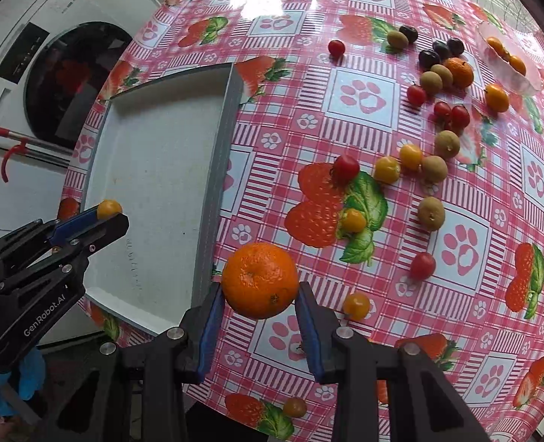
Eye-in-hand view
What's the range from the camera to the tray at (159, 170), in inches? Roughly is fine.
Close to 10 in.
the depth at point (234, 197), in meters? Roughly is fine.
I'd estimate 0.22 m.
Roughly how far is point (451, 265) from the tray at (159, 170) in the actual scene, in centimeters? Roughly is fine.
Best guess: 32 cm.
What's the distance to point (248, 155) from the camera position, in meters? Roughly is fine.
About 0.22 m from the camera.
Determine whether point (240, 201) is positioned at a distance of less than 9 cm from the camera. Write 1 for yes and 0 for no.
0
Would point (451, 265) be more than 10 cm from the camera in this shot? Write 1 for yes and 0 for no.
1
